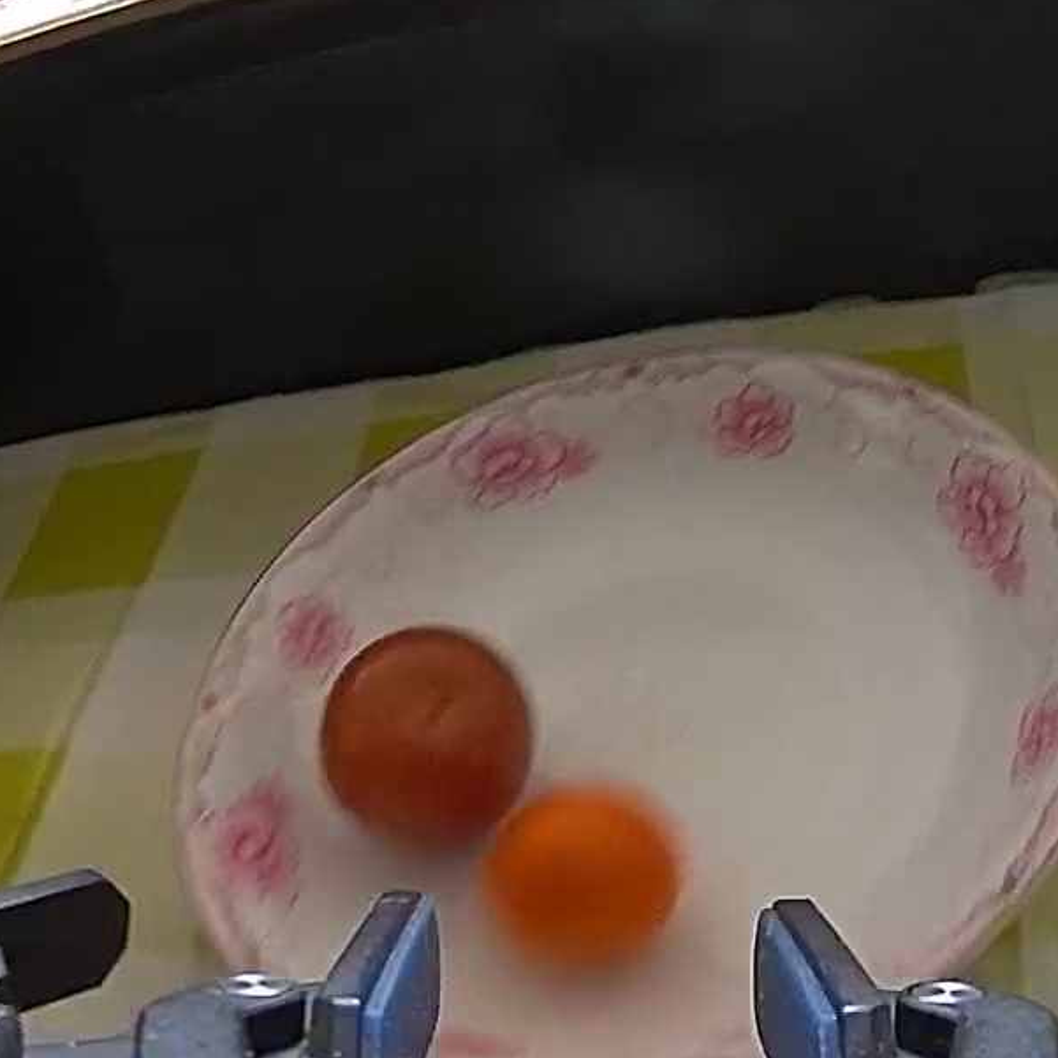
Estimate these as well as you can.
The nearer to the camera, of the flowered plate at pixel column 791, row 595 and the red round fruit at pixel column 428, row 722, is the red round fruit.
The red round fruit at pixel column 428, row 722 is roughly 4 cm across.
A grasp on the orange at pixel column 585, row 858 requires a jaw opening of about 3 cm.
